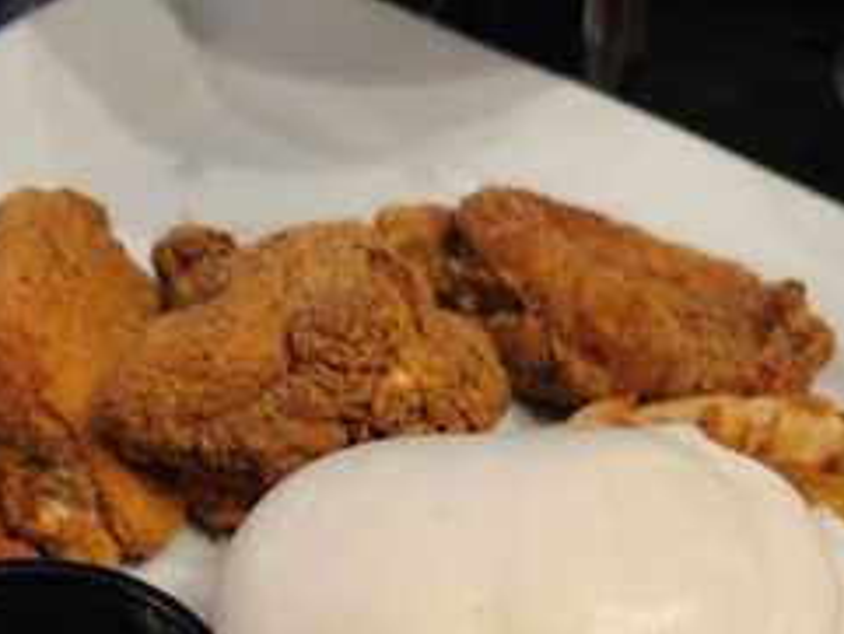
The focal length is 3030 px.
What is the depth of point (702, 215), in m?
0.487
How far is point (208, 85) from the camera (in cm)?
50.8
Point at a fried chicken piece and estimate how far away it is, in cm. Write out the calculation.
Position in the image: (295, 369)
Edge pixels: (103, 425), (474, 324)
Size in the image = √((474 − 103)² + (425 − 324)²) = 385 px
Physical size ≈ 5.5 cm
Distance from the camera = focal length × physical size / size in the image = 3030 × 5.5 / 385 = 43.3 cm
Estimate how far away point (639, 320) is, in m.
0.452
